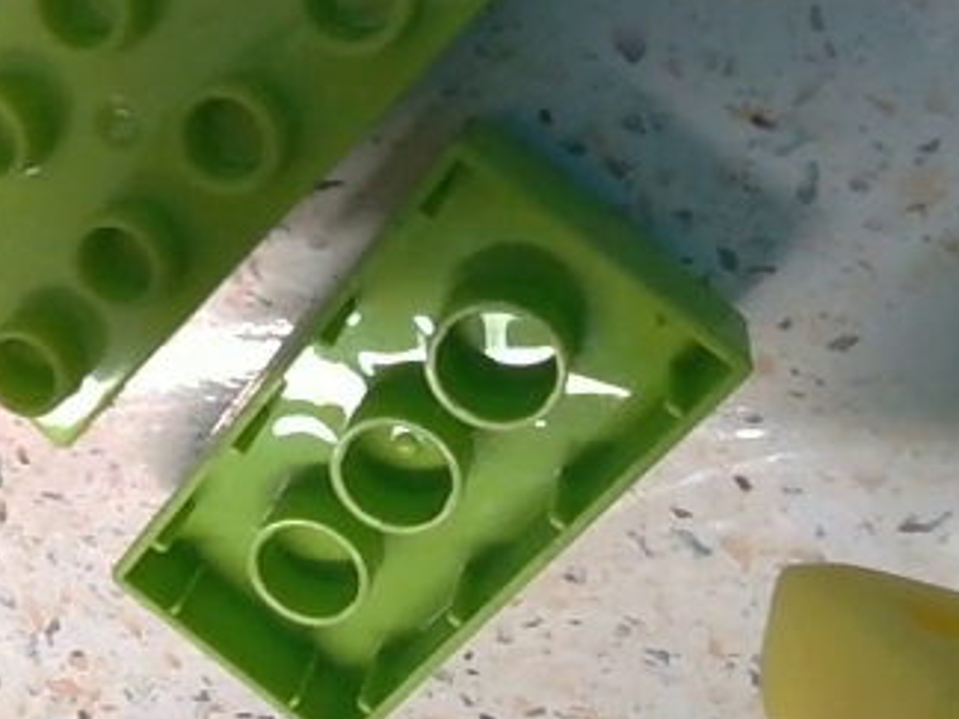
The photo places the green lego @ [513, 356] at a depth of 4.3 inches.
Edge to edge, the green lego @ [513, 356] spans 1.2 inches.
